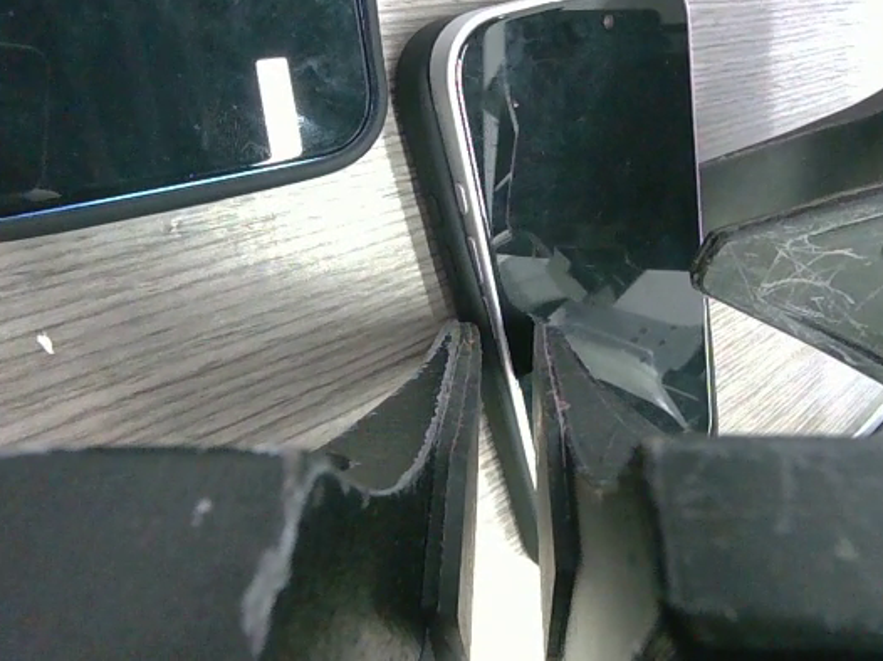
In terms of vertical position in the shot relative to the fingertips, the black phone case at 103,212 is further up.
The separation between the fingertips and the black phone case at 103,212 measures 3 in.
